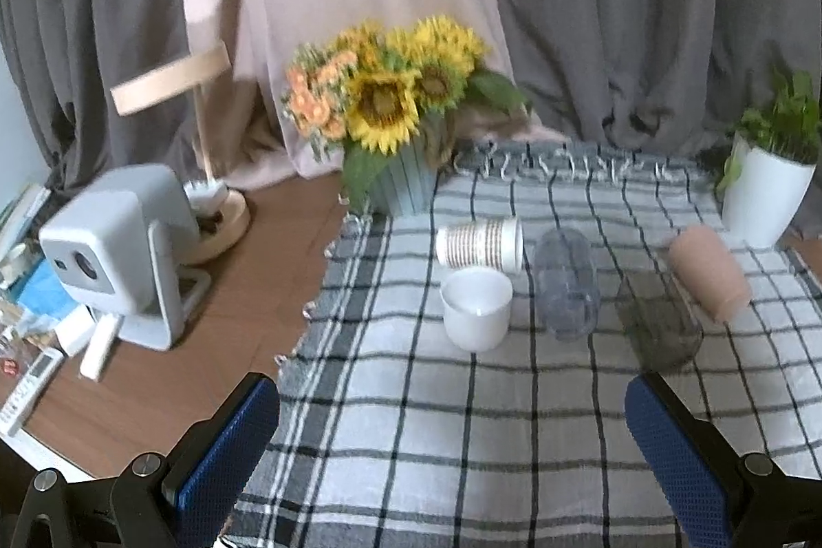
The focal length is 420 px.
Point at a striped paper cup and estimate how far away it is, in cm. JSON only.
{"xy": [479, 241], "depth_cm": 47.0}
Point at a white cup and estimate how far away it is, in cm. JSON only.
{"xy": [477, 307], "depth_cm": 40.2}
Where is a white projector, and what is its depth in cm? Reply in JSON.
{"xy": [112, 257], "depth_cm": 31.9}
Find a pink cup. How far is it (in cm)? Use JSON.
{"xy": [708, 273], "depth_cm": 41.7}
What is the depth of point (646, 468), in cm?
29.8
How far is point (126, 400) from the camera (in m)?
0.357
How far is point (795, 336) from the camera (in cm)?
38.3
